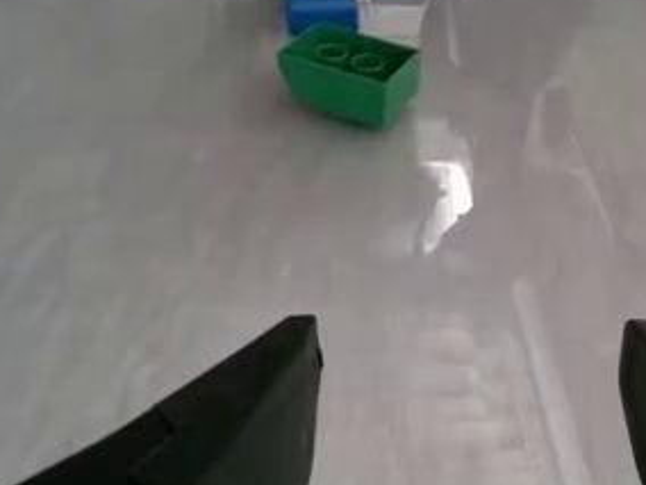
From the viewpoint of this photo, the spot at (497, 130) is twenty-nine centimetres away.
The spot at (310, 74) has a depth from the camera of twenty-eight centimetres.
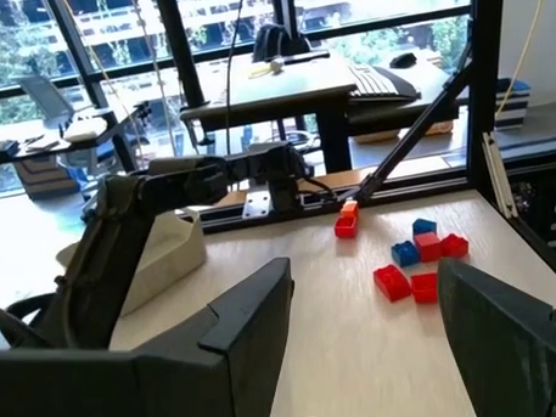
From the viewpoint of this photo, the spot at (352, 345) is forty-five centimetres away.
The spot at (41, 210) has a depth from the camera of three hundred forty-two centimetres.
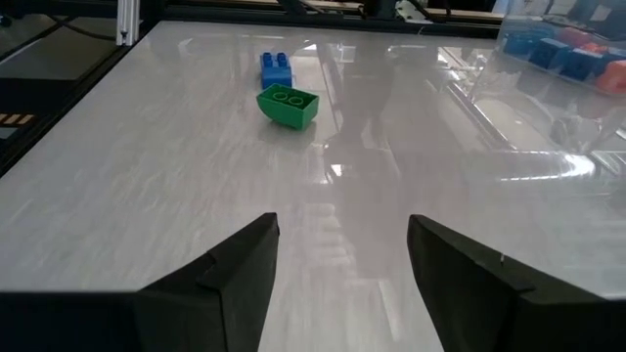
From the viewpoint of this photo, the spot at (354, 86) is thirty-seven centimetres away.
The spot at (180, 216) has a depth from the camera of twenty-one centimetres.
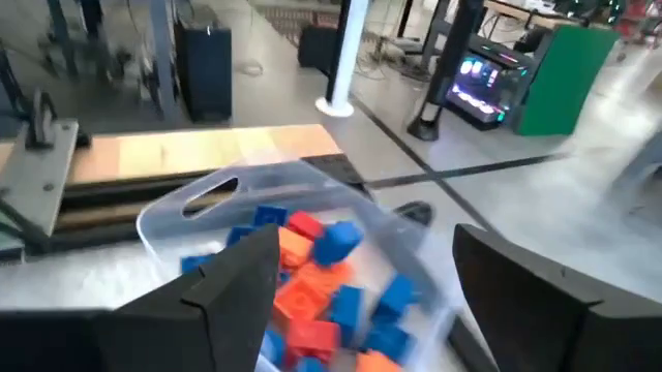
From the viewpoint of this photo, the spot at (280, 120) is two hundred fifteen centimetres away.
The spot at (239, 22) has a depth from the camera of three hundred seventy centimetres.
